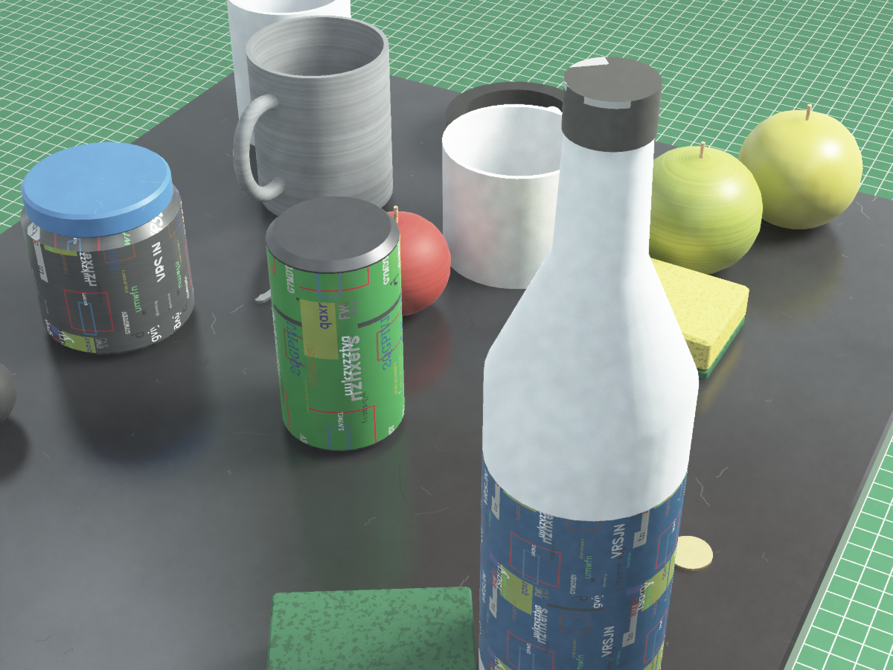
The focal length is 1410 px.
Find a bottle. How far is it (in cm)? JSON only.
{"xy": [588, 409], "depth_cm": 46.9}
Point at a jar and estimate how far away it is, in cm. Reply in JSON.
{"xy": [107, 247], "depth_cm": 76.3}
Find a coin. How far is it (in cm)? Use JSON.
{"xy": [693, 554], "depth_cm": 68.3}
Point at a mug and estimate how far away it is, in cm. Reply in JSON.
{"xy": [316, 113], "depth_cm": 87.1}
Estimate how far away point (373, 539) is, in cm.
69.5
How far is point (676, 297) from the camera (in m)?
0.810
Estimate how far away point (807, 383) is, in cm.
79.0
